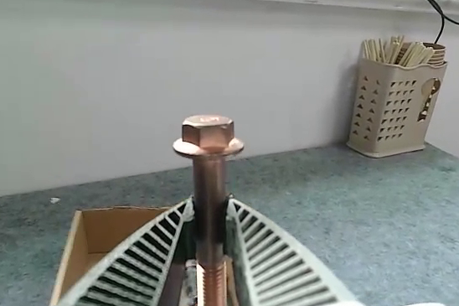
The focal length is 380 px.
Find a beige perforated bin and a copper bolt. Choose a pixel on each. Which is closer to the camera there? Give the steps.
Beige perforated bin: at (395, 95), depth ≈ 61.7 cm
Copper bolt: at (208, 140), depth ≈ 10.7 cm
Comparison: 10.7 < 61.7
Closer to the camera: copper bolt
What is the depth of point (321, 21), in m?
0.58
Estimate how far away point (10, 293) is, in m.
0.32
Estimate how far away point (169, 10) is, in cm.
46.4
